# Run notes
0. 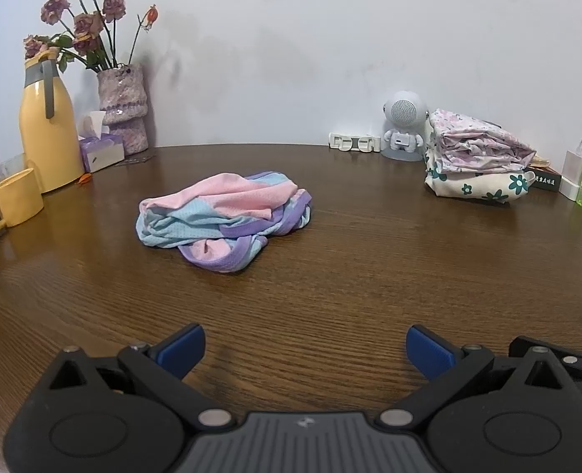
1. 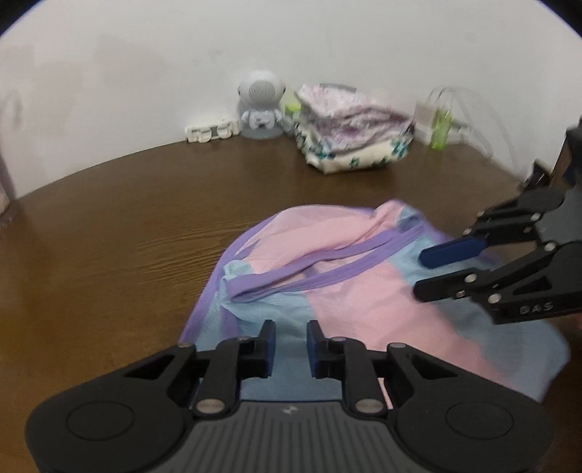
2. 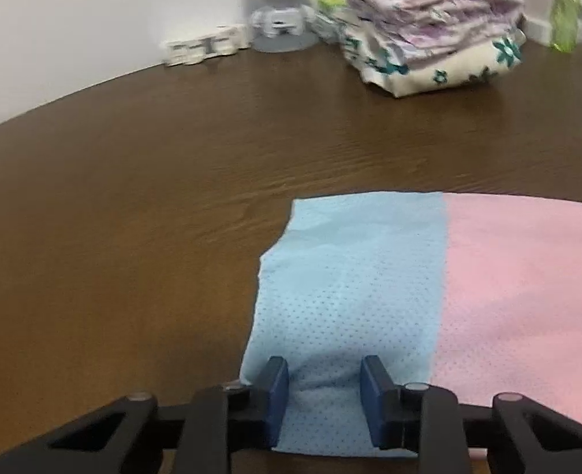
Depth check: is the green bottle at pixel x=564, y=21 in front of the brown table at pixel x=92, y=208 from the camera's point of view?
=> no
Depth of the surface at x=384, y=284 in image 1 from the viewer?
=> 209 mm
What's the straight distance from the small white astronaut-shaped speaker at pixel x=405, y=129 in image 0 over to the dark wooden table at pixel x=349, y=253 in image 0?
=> 377 mm
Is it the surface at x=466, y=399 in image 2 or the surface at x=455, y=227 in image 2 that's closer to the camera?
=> the surface at x=466, y=399 in image 2
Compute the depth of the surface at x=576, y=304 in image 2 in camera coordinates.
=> 167 mm
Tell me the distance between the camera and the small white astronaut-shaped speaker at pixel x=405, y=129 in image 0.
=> 527 mm
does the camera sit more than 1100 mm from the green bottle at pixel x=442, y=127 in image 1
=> no
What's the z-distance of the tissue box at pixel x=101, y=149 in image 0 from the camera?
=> 602 mm
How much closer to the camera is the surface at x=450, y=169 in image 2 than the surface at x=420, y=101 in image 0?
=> 225 mm
